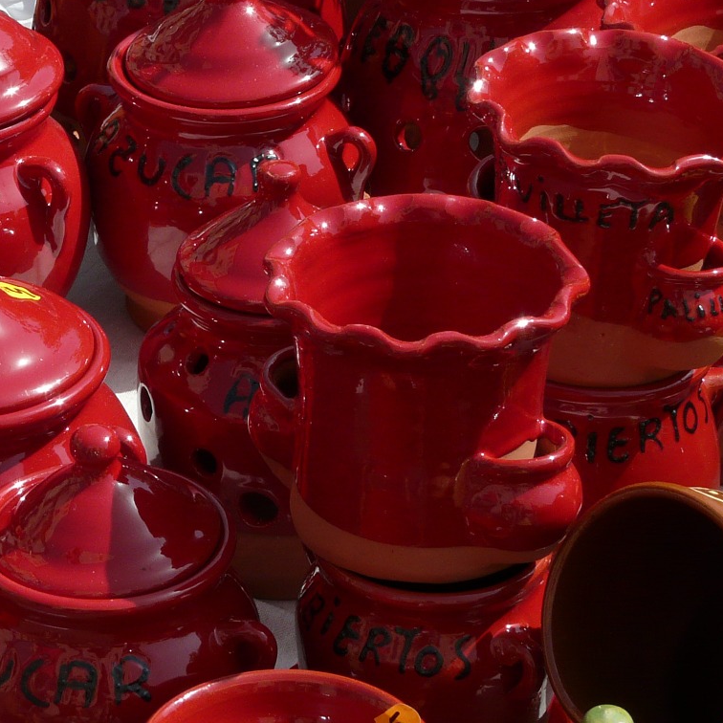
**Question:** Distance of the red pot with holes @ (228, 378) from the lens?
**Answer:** ~103.6 cm.

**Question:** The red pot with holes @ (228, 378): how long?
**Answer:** ~18.6 cm.

